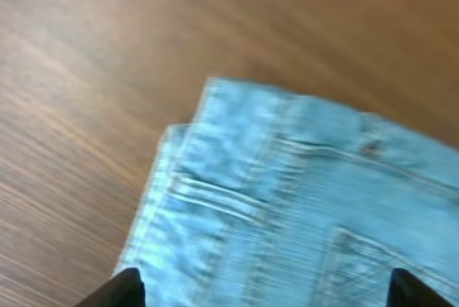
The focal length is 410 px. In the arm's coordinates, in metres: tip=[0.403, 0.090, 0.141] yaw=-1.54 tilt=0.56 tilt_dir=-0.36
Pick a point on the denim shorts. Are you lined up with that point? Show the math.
Denim shorts: pixel (303, 198)
Going straight down, the gripper lands at: (207, 214)
Offset right in the image ≈ 0.059 m
Offset up in the image ≈ 0.009 m
Image right, in the arm's axes = (cos(yaw), sin(yaw)) = (cos(-1.54), sin(-1.54)) = (0.031, -1.000)
Image up, in the arm's axes = (-sin(yaw), cos(yaw)) = (1.000, 0.031)
Move = offset right × image right + offset up × image up = 0.059 × (0.031, -1.000) + 0.009 × (1.000, 0.031) = (0.011, -0.059) m
Goal = tip + move = (0.403, 0.090) + (0.011, -0.059) = (0.414, 0.031) m
Distance to move = √(0.011² + (-0.059)²) = 0.060 m
Lined up (within 0.02 m)? 0.060 ≥ 0.02, so no
